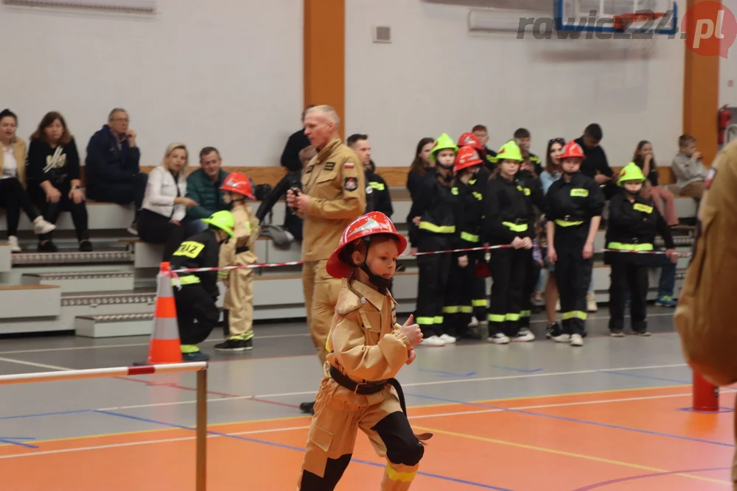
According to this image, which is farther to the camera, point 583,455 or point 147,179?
point 147,179

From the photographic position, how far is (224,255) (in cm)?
1144

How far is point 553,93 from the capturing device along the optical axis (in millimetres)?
19125

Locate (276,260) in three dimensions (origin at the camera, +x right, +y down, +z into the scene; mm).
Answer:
(-1275, 203, 14469)

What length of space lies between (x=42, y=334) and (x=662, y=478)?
862cm

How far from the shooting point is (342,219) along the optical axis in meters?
7.63

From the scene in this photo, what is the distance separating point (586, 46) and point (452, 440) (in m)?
13.8

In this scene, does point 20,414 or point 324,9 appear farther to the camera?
point 324,9

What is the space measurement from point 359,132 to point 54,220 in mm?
5532

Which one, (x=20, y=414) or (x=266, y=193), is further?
(x=266, y=193)

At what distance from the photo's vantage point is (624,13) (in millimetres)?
19094

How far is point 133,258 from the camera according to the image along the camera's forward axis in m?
14.1

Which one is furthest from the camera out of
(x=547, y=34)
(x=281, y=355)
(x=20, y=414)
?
(x=547, y=34)

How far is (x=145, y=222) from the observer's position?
44.1 ft

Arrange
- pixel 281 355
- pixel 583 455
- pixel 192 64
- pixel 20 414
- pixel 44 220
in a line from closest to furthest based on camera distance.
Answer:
1. pixel 583 455
2. pixel 20 414
3. pixel 281 355
4. pixel 44 220
5. pixel 192 64

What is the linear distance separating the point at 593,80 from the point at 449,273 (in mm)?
8589

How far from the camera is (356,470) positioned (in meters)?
6.38

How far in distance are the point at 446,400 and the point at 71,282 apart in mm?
6493

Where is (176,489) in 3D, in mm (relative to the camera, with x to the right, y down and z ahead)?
(-1082, 1374, 5914)

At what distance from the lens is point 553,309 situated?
12766 mm

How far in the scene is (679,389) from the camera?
9.33 m

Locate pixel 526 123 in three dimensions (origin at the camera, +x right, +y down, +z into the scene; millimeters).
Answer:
(2840, -2198, 18859)

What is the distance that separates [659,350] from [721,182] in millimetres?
10038
